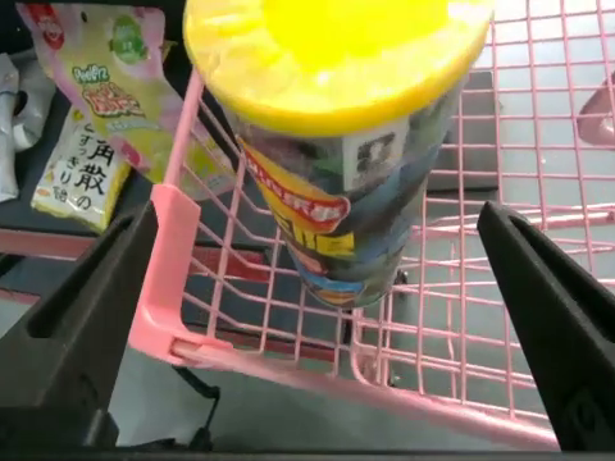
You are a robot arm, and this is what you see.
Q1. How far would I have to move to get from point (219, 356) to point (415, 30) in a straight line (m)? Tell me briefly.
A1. Point (219, 356) and point (415, 30) are 0.137 meters apart.

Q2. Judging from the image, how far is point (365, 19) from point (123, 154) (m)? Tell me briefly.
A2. The actual distance between point (365, 19) and point (123, 154) is close to 0.398 meters.

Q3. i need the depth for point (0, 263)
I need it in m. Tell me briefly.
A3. Point (0, 263) has a depth from the camera of 1.034 meters.

